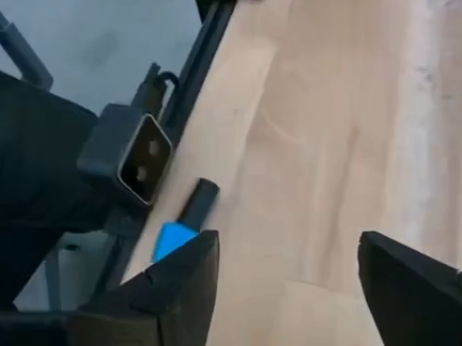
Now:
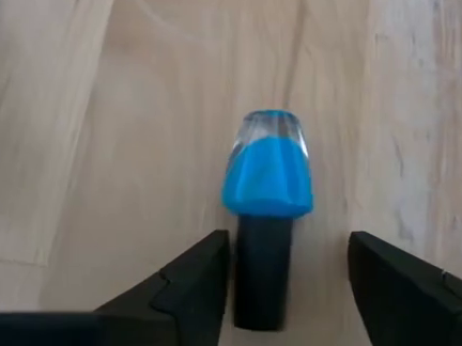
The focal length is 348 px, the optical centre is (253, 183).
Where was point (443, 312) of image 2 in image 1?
on the gripper
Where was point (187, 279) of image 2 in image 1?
on the gripper
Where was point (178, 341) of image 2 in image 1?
on the gripper
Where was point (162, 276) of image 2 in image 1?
on the gripper
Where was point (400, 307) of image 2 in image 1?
on the gripper
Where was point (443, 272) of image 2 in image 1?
on the gripper
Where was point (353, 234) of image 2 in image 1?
on the gripper
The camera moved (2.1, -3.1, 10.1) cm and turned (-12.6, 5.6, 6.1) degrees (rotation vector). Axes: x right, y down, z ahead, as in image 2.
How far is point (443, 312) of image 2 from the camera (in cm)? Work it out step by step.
Match in image 1: it moves with the camera, so can't triangulate
Depth ≈ 6.1 cm
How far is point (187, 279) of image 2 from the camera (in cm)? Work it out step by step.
Match in image 1: it moves with the camera, so can't triangulate
Depth ≈ 7.2 cm
